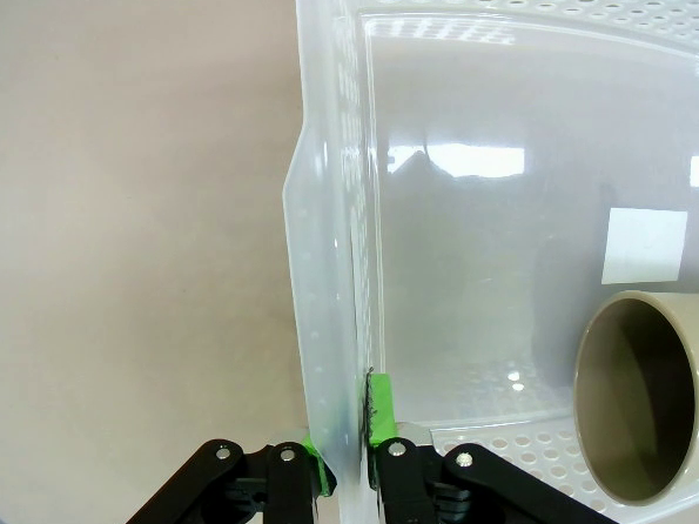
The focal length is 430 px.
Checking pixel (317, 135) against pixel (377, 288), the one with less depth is pixel (317, 135).
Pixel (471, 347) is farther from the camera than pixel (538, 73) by 36 mm.
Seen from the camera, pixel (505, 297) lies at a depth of 175 mm.
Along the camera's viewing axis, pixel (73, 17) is 160 mm out.
